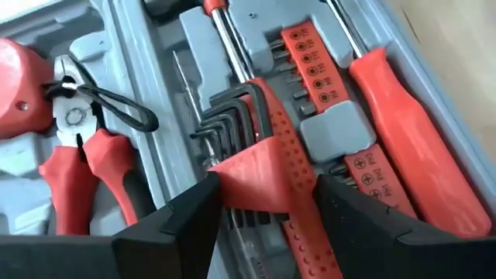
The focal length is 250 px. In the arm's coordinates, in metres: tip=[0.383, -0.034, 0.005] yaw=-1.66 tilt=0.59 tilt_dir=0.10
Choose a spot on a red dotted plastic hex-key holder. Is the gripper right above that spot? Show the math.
Red dotted plastic hex-key holder: at (266, 174)
Spot straight below the gripper: (273, 186)
Offset right in the image: about -0.001 m
Offset up in the image: about 0.003 m
Image right, in the arm's axes = (cos(yaw), sin(yaw)) = (cos(-1.66), sin(-1.66)) = (-0.089, -0.996)
Image up, in the arm's axes = (-sin(yaw), cos(yaw)) = (0.996, -0.089)
Move = offset right * image right + offset up * image up = -0.001 * (-0.089, -0.996) + 0.003 * (0.996, -0.089) = (0.003, 0.001) m
New position = tip + move = (0.383, -0.034) + (0.003, 0.001) = (0.386, -0.033) m
Length of the move = sqrt(0.003^2 + 0.001^2) = 0.003 m
Lined up (within 0.02 m)? 0.003 < 0.02, so yes
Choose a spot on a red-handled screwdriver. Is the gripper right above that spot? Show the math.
Red-handled screwdriver: at (407, 143)
Spot straight below the gripper: (273, 186)
Offset right in the image: about 0.057 m
Offset up in the image: about 0.016 m
Image right, in the arm's axes = (cos(yaw), sin(yaw)) = (cos(-1.66), sin(-1.66)) = (-0.089, -0.996)
Image up, in the arm's axes = (-sin(yaw), cos(yaw)) = (0.996, -0.089)
Move = offset right * image right + offset up * image up = 0.057 * (-0.089, -0.996) + 0.016 * (0.996, -0.089) = (0.011, -0.058) m
New position = tip + move = (0.383, -0.034) + (0.011, -0.058) = (0.394, -0.092) m
Length of the move = sqrt(0.011^2 + (-0.058)^2) = 0.059 m
Lined up (within 0.02 m)? 0.059 >= 0.02, so no
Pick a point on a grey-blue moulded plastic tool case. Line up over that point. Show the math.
Grey-blue moulded plastic tool case: at (166, 126)
Spot straight below the gripper: (273, 186)
Offset right in the image: about -0.050 m
Offset up in the image: about 0.028 m
Image right, in the arm's axes = (cos(yaw), sin(yaw)) = (cos(-1.66), sin(-1.66)) = (-0.089, -0.996)
Image up, in the arm's axes = (-sin(yaw), cos(yaw)) = (0.996, -0.089)
Move = offset right * image right + offset up * image up = -0.050 * (-0.089, -0.996) + 0.028 * (0.996, -0.089) = (0.032, 0.047) m
New position = tip + move = (0.383, -0.034) + (0.032, 0.047) = (0.415, 0.013) m
Length of the move = sqrt(0.032^2 + 0.047^2) = 0.057 m
Lined up to begin with (within 0.02 m)? 0.057 >= 0.02, so no
